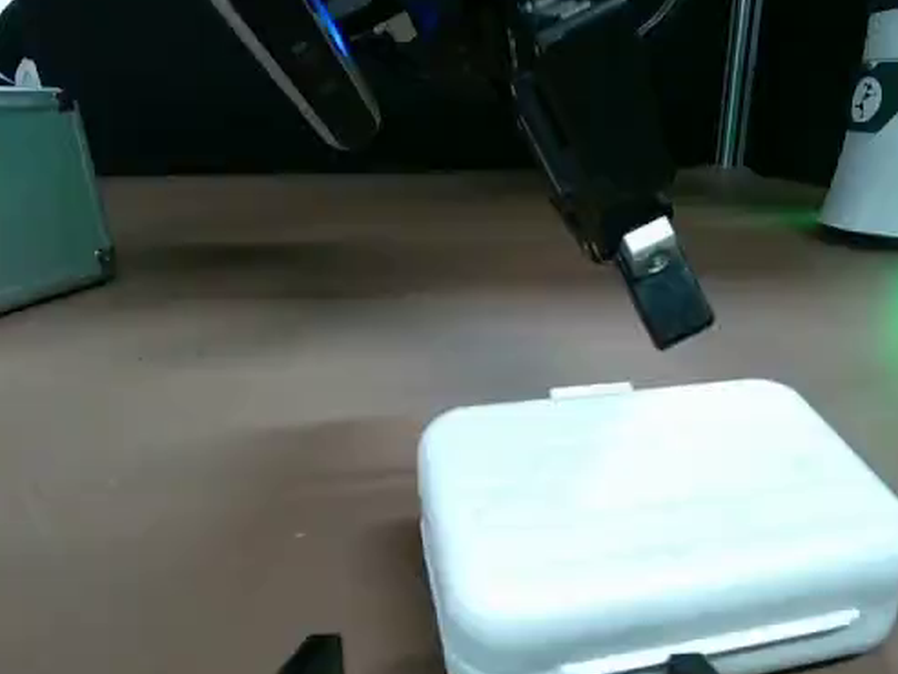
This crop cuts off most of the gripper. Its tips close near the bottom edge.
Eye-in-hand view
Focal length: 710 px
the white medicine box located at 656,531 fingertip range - 4.3 cm.
